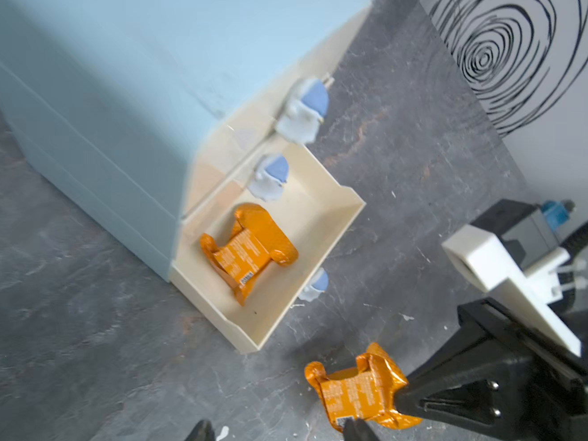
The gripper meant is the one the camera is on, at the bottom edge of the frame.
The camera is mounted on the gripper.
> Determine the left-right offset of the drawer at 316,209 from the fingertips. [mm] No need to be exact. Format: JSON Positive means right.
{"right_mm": 40}
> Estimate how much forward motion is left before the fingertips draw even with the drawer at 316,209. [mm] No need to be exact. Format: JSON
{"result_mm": 247}
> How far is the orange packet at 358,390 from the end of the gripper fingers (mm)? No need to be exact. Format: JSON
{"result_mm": 144}
